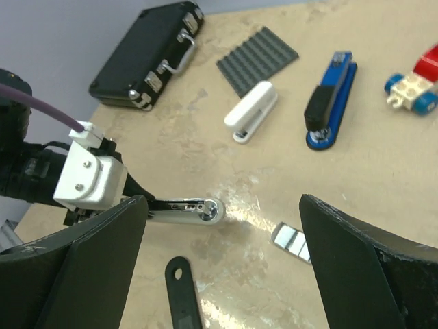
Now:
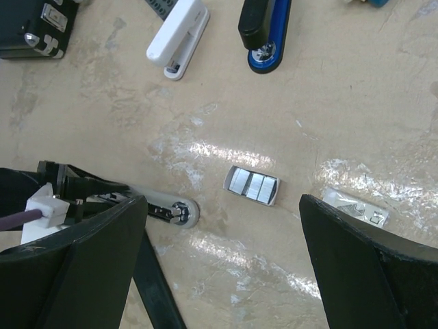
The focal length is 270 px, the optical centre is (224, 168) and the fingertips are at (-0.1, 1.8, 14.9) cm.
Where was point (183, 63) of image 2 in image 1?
[251, 131]
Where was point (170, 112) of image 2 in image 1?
[232, 168]
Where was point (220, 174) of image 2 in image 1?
[268, 227]
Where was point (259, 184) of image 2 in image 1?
[302, 242]
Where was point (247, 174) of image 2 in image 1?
[293, 231]
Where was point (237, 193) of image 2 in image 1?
[281, 247]
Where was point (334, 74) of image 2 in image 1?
[379, 161]
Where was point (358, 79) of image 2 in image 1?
[401, 169]
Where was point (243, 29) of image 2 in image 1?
[308, 115]
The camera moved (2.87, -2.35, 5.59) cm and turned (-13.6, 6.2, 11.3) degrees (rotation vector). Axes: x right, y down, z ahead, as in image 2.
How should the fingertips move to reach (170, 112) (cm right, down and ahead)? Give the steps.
Match in image 1: (232, 168)
Lens distortion: small
With the camera's turn undone = (232, 168) rotated by (13.6, -6.2, -11.3) degrees = (196, 104)
Parallax in x = 196 − 170 = 26 px
Pixels from centre = 196 − 224 = -28 px
Depth = (focal length × move right − pixels from centre × move ahead) ÷ parallax = (270 × 2.87 − (-28) × 5.59) ÷ 26 = (774.9 − (-156.52)) ÷ 26 = 931.42 ÷ 26 = 35.8 cm
Right of the camera = (x − centre x) × depth ÷ focal length = (170 − 224) × 35.8 ÷ 270 = -7.2 cm
Down from the camera = (y − centre y) × depth ÷ focal length = (112 − 168) × 35.8 ÷ 270 = -7.4 cm
From the fingertips = (right, down, depth) − fingertips = (-7.2, -7.4, 35.8) − (-0.1, 1.8, 14.9) = (-7.1, -9.2, 20.9) cm
Between the fingers? no
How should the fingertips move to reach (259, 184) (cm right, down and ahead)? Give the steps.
Match in image 1: (302, 242)
Lens distortion: small
With the camera's turn undone = (302, 242) rotated by (13.6, -6.2, -11.3) degrees = (276, 163)
Parallax in y = 163 − 184 = -21 px
Pixels from centre = 163 − 168 = -5 px
Depth = (focal length × move down − pixels from centre × move ahead) ÷ parallax = (270 × (-2.35) − (-5) × 5.59) ÷ (-21) = (-634.5 − (-27.95)) ÷ (-21) = -606.55 ÷ (-21) = 28.9 cm
Right of the camera = (x − centre x) × depth ÷ focal length = (259 − 224) × 28.9 ÷ 270 = 3.7 cm
Down from the camera = (y − centre y) × depth ÷ focal length = (184 − 168) × 28.9 ÷ 270 = 1.7 cm
From the fingertips = (right, down, depth) − fingertips = (3.7, 1.7, 28.9) − (-0.1, 1.8, 14.9) = (3.8, -0.1, 14.0) cm
Between the fingers? no
